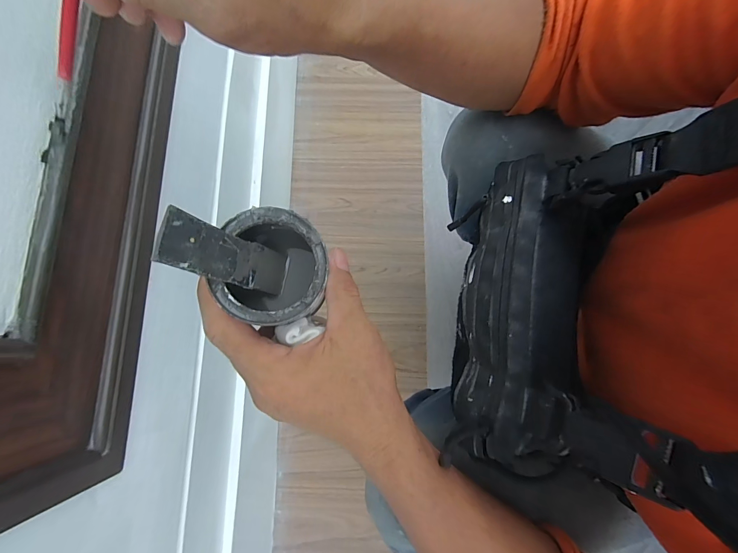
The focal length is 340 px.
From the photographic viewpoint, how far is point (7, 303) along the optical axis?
18.5 centimetres

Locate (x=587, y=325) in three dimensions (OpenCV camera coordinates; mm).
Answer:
(199, 45, 308)

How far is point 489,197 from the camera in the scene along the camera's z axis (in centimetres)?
29.0

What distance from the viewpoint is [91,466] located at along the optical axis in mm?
235

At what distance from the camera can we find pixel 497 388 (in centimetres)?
22.5

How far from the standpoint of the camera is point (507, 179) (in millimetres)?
273

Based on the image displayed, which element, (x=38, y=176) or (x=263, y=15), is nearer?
(x=263, y=15)

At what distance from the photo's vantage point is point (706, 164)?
0.18 meters

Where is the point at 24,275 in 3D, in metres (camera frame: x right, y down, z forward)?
(-0.195, -0.001, 0.192)

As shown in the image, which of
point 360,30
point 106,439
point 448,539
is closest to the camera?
point 360,30

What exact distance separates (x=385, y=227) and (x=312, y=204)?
0.548 ft

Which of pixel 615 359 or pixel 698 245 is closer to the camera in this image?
pixel 698 245

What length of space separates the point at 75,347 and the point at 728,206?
42.0 cm

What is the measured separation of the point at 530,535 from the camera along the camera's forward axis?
241 mm

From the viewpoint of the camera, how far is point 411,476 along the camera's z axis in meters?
0.20

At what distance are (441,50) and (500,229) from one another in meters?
0.14

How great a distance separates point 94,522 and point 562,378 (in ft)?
1.10

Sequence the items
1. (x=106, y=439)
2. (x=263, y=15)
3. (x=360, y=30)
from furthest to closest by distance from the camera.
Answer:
1. (x=106, y=439)
2. (x=360, y=30)
3. (x=263, y=15)

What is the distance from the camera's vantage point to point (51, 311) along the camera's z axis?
0.21 meters

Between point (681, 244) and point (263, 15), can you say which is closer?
point (263, 15)

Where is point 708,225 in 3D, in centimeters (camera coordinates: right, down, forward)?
(20.0, -3.0, 19.9)

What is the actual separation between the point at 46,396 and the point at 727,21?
1.513 ft

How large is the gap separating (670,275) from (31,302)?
15.51 inches
